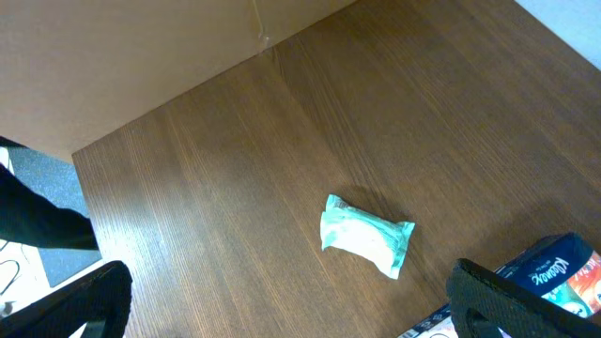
Q: tcp to the green packet along the approach axis, how far
A) 0.496 meters B) 0.710 meters C) 0.242 meters D) 0.347 meters
A: C
Q: Left or right: which way must the jaws travel to line up with the green packet?
A) left B) right
A: B
